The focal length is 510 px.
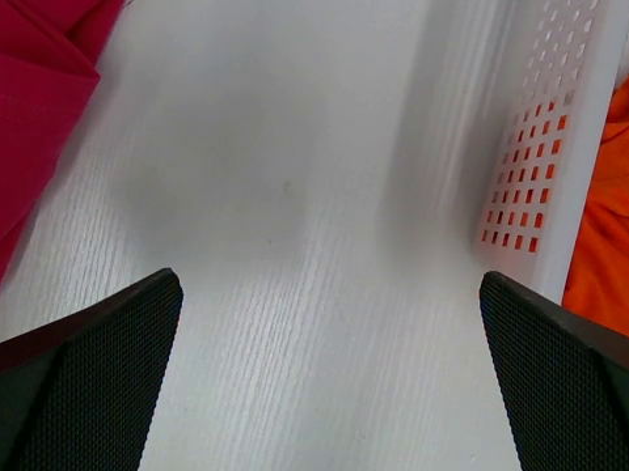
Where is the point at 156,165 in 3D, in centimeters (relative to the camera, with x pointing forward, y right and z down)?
(24.1, -7.3, -3.3)

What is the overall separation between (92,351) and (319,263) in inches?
6.78

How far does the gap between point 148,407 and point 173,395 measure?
135 mm

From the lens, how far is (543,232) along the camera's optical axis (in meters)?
0.181

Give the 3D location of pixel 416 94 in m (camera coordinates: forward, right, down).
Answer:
(0.268, 0.054, -0.075)

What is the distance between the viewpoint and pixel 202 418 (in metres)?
0.260

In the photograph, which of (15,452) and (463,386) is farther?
(463,386)

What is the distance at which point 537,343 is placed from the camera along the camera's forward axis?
108 millimetres

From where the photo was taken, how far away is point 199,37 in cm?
23.8

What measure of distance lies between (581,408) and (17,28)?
0.241 metres

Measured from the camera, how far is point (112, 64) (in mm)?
231

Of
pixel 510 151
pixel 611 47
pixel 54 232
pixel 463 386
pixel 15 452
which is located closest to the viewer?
pixel 15 452

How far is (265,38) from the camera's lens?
246 millimetres

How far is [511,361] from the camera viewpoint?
0.125m

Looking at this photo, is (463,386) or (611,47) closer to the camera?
(611,47)

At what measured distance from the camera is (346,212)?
0.266 metres

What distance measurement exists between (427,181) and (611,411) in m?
0.205

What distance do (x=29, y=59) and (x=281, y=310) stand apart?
0.160 meters

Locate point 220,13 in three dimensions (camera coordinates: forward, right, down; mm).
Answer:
(239, -44, -105)

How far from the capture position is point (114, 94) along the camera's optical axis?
0.233 m

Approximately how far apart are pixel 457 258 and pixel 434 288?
22 mm

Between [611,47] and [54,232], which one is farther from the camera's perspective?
[54,232]

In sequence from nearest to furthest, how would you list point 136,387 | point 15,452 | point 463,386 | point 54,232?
point 15,452
point 136,387
point 54,232
point 463,386
